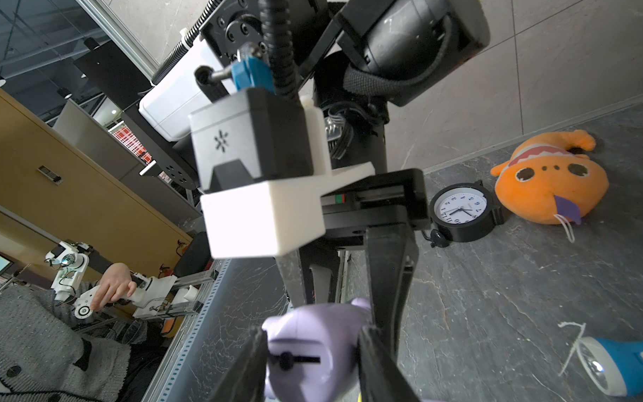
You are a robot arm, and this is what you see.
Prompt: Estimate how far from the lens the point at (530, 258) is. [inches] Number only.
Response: 14.4

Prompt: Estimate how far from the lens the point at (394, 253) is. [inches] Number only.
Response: 4.8

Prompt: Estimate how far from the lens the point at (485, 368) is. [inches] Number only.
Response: 12.3

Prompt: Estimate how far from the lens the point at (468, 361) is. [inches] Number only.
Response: 12.8

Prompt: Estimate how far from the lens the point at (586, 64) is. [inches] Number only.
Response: 18.6

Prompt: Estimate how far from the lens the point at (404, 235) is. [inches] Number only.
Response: 4.8

